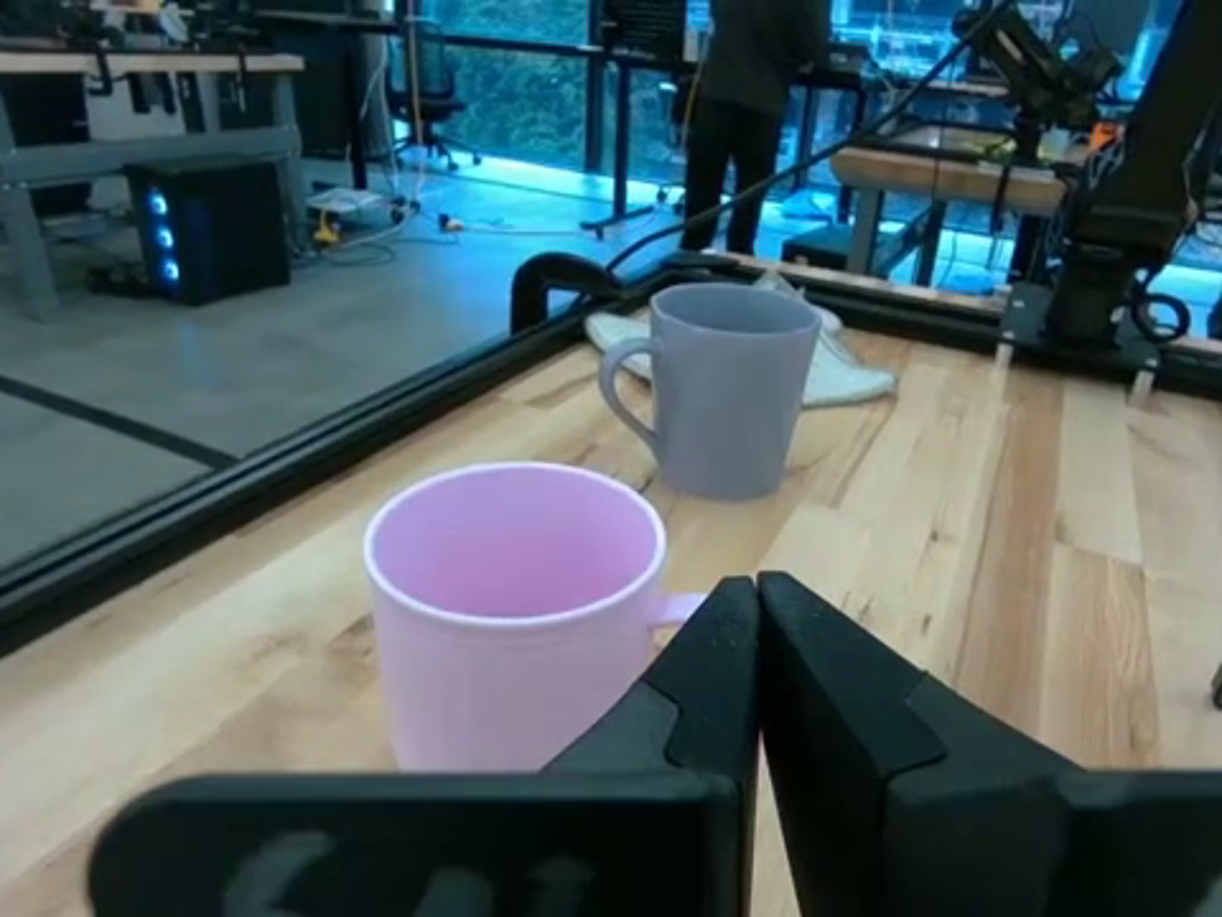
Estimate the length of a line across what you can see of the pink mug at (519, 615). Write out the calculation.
Real size ≈ 8.0 cm
Endpoints: (375, 635), (665, 595)
Apparent size = √((665 − 375)² + (635 − 595)²) = 293 px
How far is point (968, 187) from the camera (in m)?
1.782
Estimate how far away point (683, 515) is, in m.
0.433
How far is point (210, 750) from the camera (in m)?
0.275
